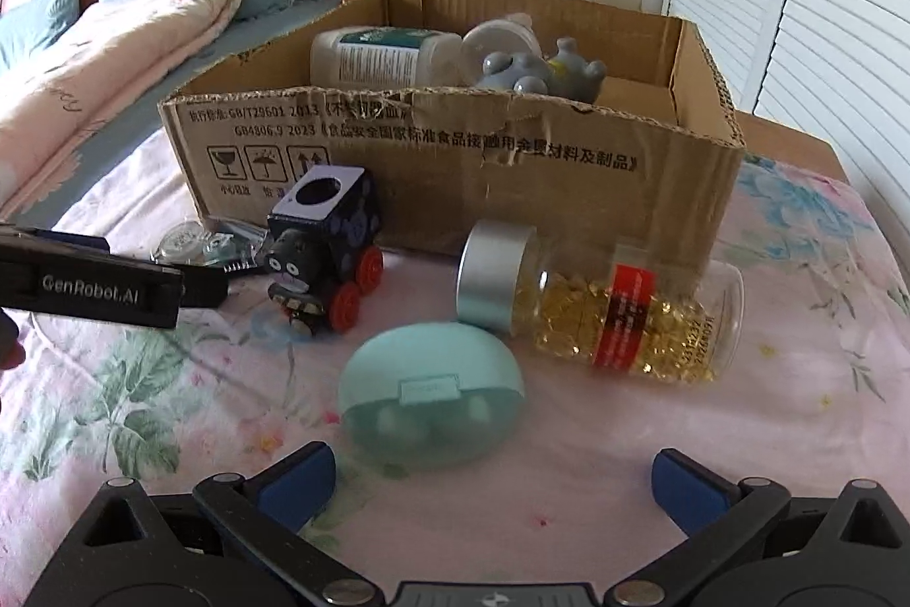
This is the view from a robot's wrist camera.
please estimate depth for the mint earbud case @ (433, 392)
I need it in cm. 14.5 cm
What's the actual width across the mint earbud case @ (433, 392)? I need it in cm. 5.8 cm
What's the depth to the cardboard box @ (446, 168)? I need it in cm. 17.3 cm
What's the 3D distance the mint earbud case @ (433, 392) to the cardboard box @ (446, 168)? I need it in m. 0.083 m
